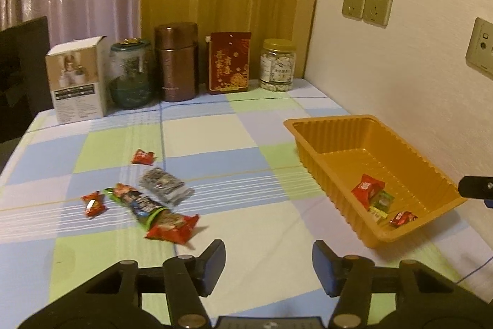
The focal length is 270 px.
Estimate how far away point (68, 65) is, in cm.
41.9
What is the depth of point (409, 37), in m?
0.425
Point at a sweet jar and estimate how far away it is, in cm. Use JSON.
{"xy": [278, 65], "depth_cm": 66.5}
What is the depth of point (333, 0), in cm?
60.2
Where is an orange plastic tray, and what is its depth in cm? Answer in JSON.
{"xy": [351, 136], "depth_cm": 50.0}
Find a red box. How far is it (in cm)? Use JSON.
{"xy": [229, 62], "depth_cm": 61.7}
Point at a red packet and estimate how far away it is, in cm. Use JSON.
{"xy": [367, 186], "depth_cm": 37.8}
